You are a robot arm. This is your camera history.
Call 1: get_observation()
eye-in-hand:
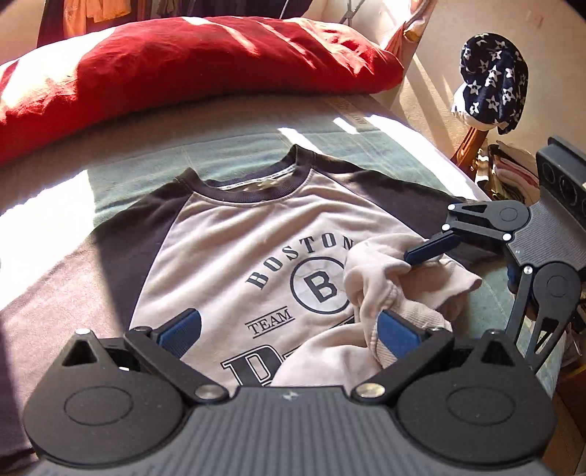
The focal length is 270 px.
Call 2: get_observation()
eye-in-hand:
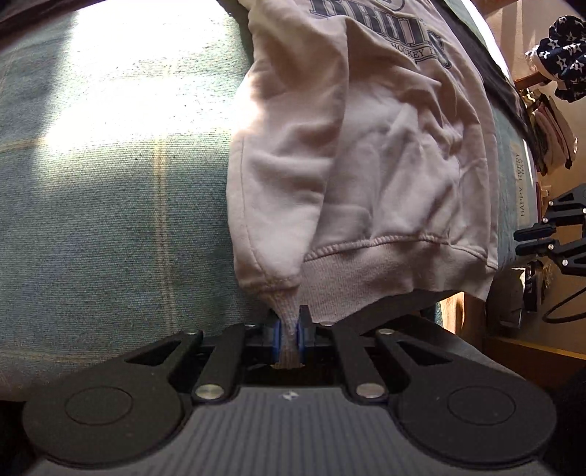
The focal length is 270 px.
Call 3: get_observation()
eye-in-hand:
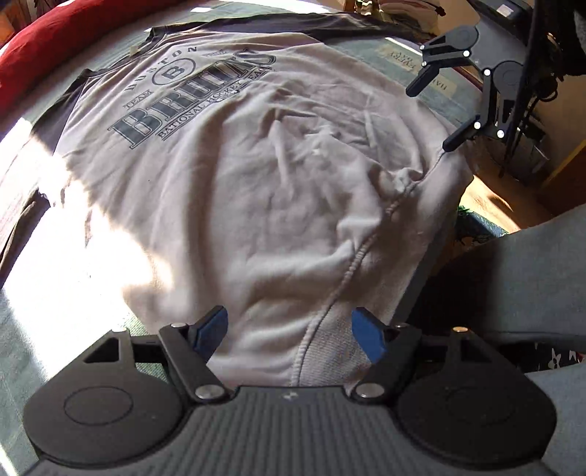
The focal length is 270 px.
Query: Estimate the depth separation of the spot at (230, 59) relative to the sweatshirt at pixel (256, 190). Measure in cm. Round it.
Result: About 8 centimeters.
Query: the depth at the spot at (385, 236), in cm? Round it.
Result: About 21 centimeters.
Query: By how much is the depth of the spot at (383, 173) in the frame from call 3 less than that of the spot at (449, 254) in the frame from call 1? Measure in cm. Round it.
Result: 11 centimeters.
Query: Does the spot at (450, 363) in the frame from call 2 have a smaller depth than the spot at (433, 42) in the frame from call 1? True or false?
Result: True.
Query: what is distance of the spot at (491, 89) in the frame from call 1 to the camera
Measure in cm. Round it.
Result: About 64 centimeters.
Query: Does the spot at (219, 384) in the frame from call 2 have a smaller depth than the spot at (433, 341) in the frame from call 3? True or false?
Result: True.
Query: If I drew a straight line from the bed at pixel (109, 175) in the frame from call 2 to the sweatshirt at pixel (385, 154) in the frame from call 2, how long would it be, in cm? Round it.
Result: About 20 centimeters.
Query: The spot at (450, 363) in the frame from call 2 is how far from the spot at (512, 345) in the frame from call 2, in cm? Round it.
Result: About 157 centimeters.
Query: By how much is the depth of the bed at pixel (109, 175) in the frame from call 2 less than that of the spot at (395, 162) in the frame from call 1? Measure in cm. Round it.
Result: 34 centimeters.
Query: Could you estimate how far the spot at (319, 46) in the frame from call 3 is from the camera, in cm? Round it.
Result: About 32 centimeters.
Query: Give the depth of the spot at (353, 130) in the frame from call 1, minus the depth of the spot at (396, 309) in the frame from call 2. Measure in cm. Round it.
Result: 31 centimeters.
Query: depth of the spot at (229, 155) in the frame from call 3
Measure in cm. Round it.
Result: About 23 centimeters.
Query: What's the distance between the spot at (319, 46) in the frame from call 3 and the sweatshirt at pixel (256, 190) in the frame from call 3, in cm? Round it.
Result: About 28 centimeters.
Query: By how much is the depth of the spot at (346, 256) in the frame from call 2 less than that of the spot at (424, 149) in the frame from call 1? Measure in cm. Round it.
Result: 40 centimeters.
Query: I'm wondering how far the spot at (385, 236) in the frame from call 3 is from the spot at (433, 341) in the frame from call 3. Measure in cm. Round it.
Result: About 13 centimeters.
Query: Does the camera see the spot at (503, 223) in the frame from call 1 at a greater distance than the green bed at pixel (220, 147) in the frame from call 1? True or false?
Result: False.
